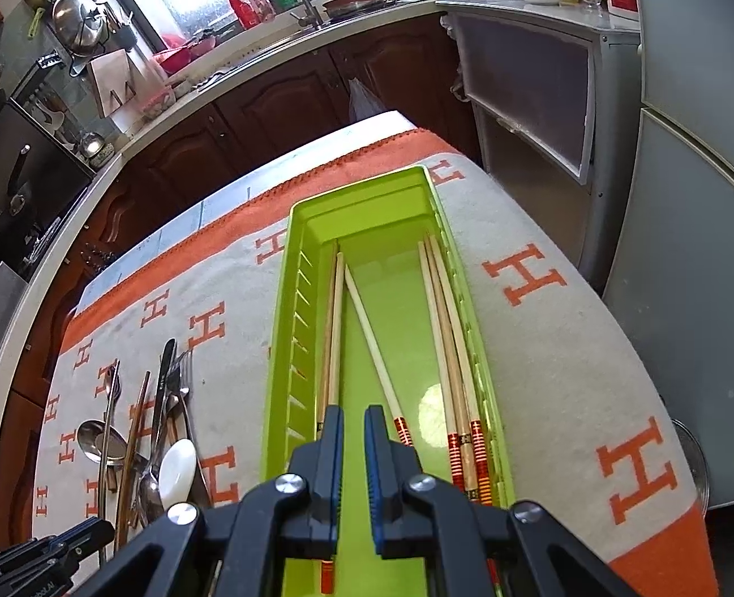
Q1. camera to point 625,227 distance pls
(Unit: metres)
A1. 0.510 m or so.

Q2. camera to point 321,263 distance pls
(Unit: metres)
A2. 0.290 m or so.

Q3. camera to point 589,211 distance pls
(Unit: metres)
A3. 0.600 m or so.

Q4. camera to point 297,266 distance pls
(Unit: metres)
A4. 0.254 m or so.

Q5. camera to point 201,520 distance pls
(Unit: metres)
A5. 0.059 m or so.

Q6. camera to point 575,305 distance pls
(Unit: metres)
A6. 0.198 m or so.

